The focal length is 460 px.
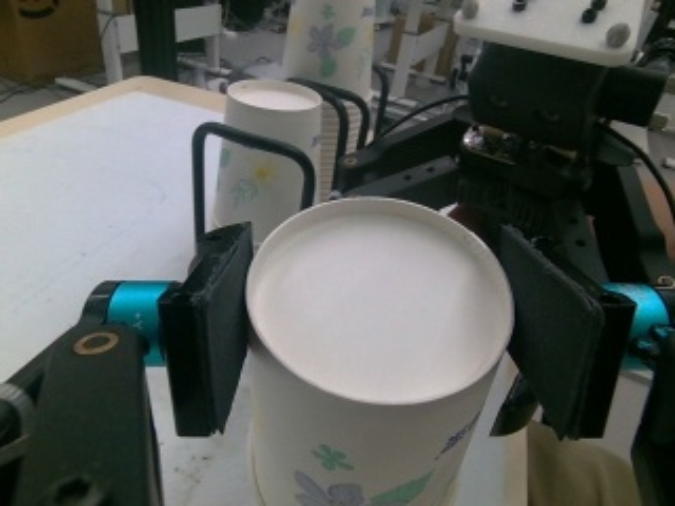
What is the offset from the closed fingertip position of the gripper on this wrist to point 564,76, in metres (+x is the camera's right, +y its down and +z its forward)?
(0.064, -0.064, 0.033)

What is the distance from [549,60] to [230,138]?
0.14 meters

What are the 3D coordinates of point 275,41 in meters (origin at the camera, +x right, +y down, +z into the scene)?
(-0.483, -1.642, 3.530)

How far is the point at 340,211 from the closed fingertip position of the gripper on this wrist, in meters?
0.02

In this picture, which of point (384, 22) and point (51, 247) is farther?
point (384, 22)

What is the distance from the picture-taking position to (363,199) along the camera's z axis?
11.3 centimetres

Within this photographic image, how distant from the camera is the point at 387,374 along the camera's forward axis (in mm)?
83

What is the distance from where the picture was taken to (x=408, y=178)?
0.18m

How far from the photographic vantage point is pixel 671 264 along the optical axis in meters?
0.15

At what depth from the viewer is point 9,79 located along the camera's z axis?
2.20 meters

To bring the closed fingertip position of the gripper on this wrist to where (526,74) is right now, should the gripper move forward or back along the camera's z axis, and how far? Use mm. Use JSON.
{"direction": "forward", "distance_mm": 38}

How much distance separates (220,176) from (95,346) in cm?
21.2

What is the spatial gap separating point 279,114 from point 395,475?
193 mm

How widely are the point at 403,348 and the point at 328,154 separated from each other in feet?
0.73

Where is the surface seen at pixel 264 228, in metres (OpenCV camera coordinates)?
(-0.043, -0.014, 0.269)

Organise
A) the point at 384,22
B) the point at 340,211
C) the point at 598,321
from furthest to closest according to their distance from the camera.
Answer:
the point at 384,22 → the point at 340,211 → the point at 598,321

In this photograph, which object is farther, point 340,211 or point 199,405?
point 340,211

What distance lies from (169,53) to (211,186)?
110.6 centimetres

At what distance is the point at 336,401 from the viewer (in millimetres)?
79

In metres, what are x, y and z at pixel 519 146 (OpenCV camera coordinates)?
(0.069, -0.040, 0.173)

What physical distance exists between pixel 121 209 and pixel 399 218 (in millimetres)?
332

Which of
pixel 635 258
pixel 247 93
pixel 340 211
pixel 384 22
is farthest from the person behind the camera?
pixel 384 22

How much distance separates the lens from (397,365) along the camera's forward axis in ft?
0.28

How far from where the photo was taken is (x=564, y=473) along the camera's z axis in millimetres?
332

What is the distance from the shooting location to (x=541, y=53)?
14.8cm

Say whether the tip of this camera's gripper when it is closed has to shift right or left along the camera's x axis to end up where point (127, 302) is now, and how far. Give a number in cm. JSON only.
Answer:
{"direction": "left", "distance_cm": 4.6}

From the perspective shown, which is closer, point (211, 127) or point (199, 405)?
point (199, 405)
